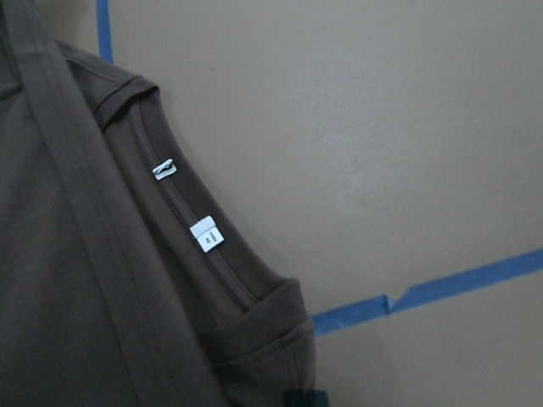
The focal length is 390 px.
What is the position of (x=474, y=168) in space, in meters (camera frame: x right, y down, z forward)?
(0.115, -0.019, 0.223)

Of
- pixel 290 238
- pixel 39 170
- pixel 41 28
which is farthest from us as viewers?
pixel 41 28

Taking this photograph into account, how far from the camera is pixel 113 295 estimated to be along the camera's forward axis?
0.656ft

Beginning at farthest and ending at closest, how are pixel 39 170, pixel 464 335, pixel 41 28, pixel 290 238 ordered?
pixel 41 28 > pixel 39 170 > pixel 290 238 > pixel 464 335

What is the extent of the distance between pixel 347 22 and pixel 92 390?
0.280 m

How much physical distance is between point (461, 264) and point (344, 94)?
0.127m

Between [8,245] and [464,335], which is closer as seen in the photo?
[464,335]

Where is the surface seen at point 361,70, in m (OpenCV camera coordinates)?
(0.059, -0.088, 0.263)

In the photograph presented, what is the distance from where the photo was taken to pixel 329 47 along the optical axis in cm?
27.6

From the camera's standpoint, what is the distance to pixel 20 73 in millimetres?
262

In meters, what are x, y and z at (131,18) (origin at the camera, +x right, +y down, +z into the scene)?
(-0.112, -0.146, 0.312)

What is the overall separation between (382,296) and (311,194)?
68mm

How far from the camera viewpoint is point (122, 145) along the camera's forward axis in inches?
9.89

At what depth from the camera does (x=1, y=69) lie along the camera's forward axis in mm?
274

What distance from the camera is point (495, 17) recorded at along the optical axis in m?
0.273

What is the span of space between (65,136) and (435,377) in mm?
242

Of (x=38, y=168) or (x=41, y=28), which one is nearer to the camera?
(x=38, y=168)

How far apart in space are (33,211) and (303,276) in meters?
0.165

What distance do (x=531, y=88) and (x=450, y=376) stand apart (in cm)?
18.3

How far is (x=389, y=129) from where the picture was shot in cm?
24.0

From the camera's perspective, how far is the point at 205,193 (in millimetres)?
228

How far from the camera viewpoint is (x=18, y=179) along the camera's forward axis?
242 millimetres

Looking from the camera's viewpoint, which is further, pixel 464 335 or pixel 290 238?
pixel 290 238
